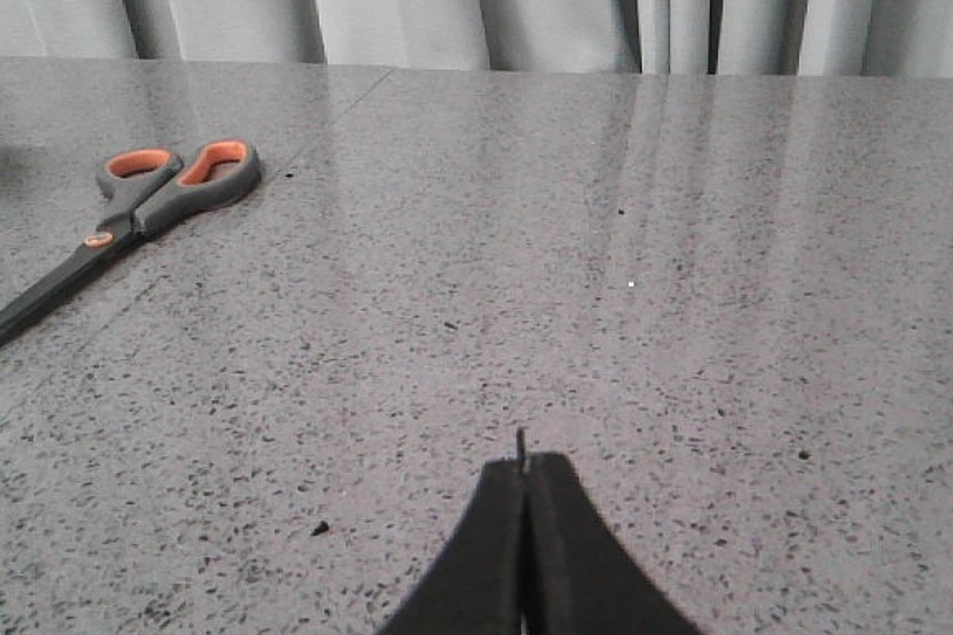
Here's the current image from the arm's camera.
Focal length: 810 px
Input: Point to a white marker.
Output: not in the image
